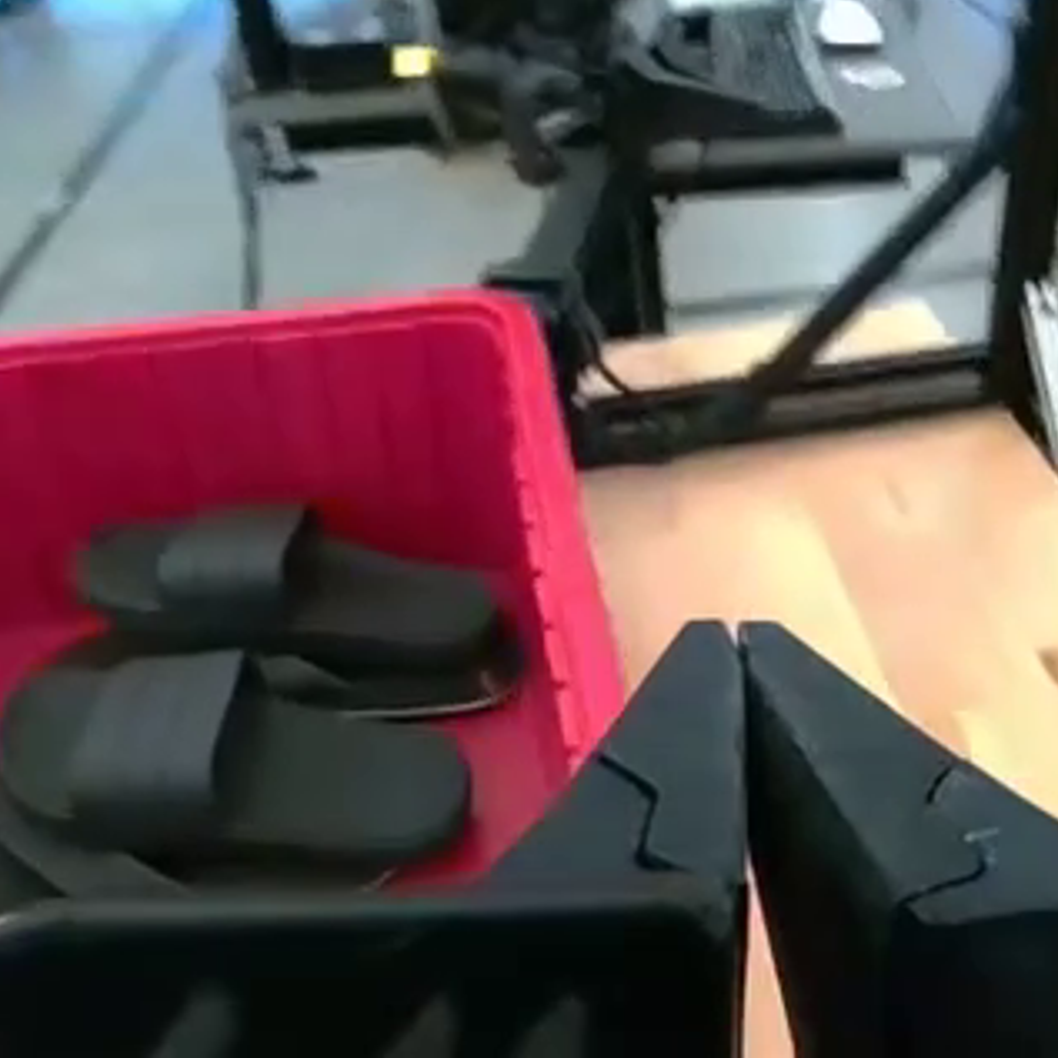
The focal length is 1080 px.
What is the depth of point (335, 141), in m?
1.20
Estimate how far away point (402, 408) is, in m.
0.65
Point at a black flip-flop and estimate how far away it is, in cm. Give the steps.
Pixel: (228, 579)
Edge pixels: (93, 541), (516, 653)
Size in pixels = √((516 - 93)² + (653 - 541)²) = 438 px
Actual size ≈ 25.5 cm
Distance = focal length · actual size / size in pixels = 1080 · 25.5 / 438 = 62.9 cm
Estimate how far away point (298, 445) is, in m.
0.65
